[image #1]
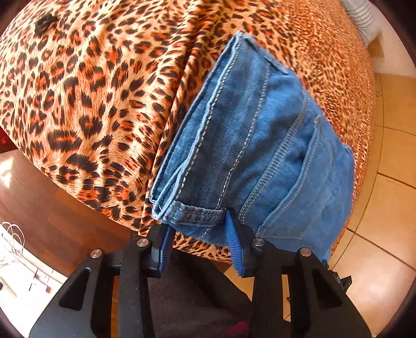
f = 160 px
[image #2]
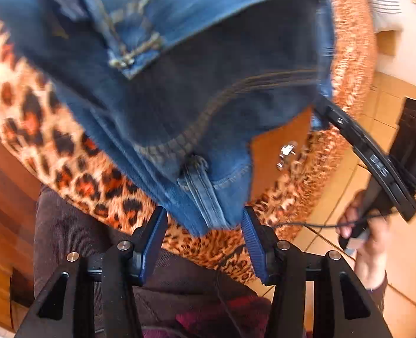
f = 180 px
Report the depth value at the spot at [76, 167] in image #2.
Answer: 10.1 centimetres
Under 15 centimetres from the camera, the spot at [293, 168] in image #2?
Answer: No
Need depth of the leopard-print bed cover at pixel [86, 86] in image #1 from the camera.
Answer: 9.5 centimetres
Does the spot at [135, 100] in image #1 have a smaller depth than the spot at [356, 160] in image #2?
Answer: Yes
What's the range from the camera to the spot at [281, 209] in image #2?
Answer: 32.0 centimetres
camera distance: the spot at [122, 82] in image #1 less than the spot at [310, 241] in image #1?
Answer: Yes
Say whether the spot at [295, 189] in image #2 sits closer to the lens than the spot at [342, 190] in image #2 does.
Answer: Yes
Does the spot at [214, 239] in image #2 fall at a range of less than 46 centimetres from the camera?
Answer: Yes
